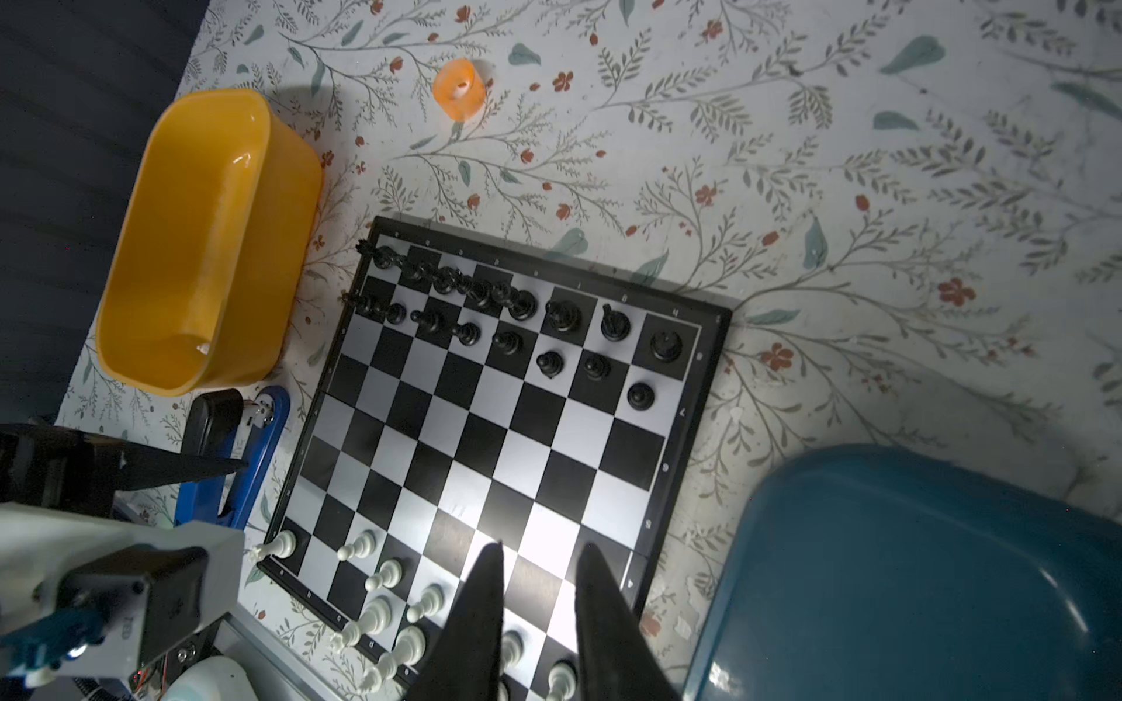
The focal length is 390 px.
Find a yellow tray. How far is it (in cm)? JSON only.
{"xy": [204, 273], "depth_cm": 40.9}
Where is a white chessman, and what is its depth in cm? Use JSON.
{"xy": [376, 617], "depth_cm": 26.2}
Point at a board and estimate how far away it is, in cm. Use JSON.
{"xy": [453, 451], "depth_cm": 27.2}
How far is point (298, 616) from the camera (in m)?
0.315
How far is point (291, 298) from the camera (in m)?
0.359
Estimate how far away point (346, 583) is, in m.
0.285
